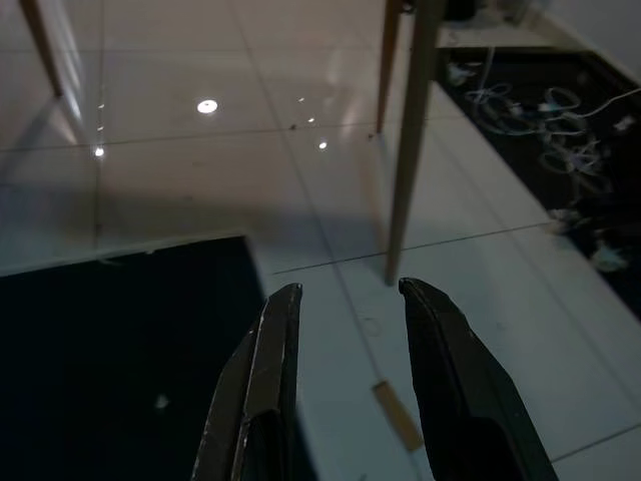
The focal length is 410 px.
The distance between the lens and point [7, 182] is 994 millimeters.
Point [607, 257] appears at a camera distance of 1072 millimeters.
In camera coordinates, point [541, 271] has a depth of 1082 millimeters.
Between point [570, 169] and point [284, 264], the one lying at greater depth is point [570, 169].
